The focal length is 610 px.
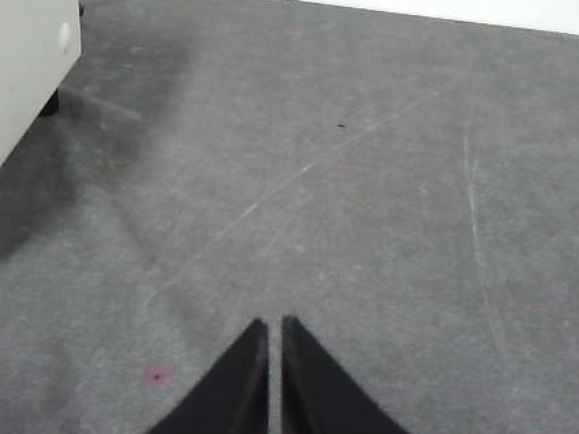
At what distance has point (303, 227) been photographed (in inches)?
13.54

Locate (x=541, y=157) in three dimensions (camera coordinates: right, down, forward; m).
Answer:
(0.182, -0.043, 0.450)

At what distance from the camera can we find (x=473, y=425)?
25.4 centimetres

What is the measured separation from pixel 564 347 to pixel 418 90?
0.28 metres

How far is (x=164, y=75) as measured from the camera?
478mm

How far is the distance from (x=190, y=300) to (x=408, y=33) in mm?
456

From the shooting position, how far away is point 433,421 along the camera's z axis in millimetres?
252

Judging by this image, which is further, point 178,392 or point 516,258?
point 516,258

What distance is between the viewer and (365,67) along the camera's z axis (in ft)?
1.80

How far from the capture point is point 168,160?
1.248ft

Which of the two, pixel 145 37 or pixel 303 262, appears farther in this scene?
pixel 145 37

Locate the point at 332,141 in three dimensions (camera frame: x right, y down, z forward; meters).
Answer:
(0.030, -0.053, 0.429)

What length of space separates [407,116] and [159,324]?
0.28m

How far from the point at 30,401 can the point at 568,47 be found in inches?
25.49

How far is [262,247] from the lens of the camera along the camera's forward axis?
0.33 m

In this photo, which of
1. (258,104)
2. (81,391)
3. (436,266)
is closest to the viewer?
(81,391)

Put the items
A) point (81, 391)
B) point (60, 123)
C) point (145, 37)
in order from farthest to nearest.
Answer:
point (145, 37)
point (60, 123)
point (81, 391)

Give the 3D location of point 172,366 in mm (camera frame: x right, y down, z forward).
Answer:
(-48, 62, 255)

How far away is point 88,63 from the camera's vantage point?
47.5 centimetres

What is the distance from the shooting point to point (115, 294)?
283 mm

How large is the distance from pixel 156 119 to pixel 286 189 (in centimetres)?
11.2

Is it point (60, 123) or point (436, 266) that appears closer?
point (436, 266)

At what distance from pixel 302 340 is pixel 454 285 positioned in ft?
0.75
